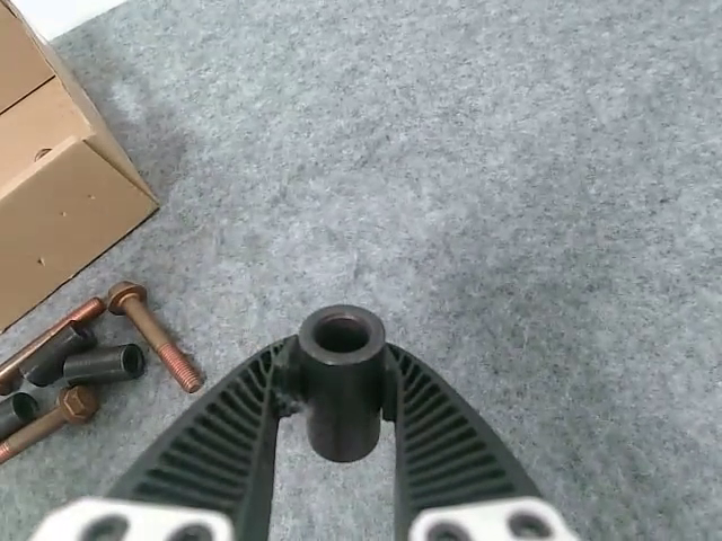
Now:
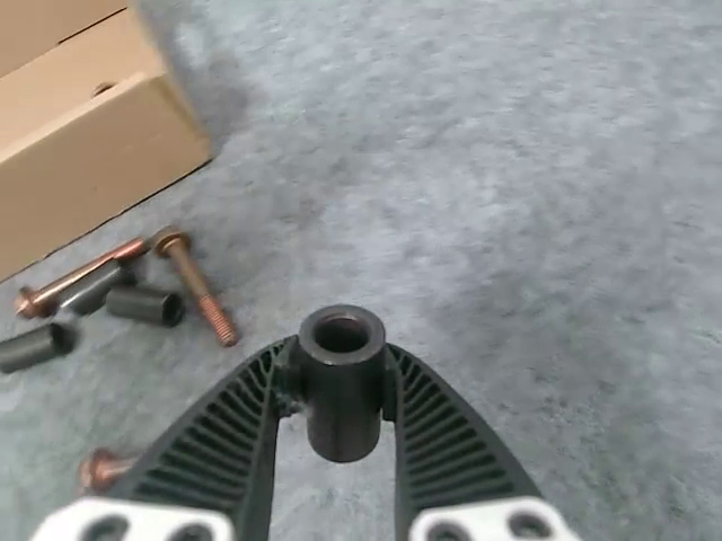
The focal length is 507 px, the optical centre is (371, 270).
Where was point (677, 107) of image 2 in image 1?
[589, 95]
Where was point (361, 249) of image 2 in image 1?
[311, 274]
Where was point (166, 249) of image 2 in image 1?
[122, 304]
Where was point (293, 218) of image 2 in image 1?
[243, 254]
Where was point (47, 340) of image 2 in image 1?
[13, 413]
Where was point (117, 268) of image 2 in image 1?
[76, 331]
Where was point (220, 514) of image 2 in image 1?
on the gripper
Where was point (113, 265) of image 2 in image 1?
[71, 329]
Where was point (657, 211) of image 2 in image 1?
[583, 195]
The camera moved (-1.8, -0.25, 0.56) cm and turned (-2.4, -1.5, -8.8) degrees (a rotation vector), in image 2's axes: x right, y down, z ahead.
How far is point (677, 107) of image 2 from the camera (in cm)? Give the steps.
In image 1: (589, 95)
Lens distortion: small
Corrected for the turn = (589, 95) rotated by (2.4, 1.5, 8.8) degrees = (635, 106)
Disparity in x = 635 - 677 = -42 px
Pixels from centre = 635 - 371 = 264 px
Depth = (focal length * move right - pixels from centre * move ahead) / disparity = (507 * (-1.8) - 264 * 0.56) / (-42) = (-912.6 - 147.84) / (-42) = -1060.44 / (-42) = 25.2 cm
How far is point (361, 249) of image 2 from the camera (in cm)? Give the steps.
In image 1: (311, 274)
Lens distortion: small
Corrected for the turn = (311, 274) rotated by (2.4, 1.5, 8.8) degrees = (326, 245)
Disparity in x = 326 - 361 = -35 px
Pixels from centre = 326 - 371 = -45 px
Depth = (focal length * move right - pixels from centre * move ahead) / disparity = (507 * (-1.8) - (-45) * 0.56) / (-35) = (-912.6 - (-25.2)) / (-35) = -887.4 / (-35) = 25.4 cm
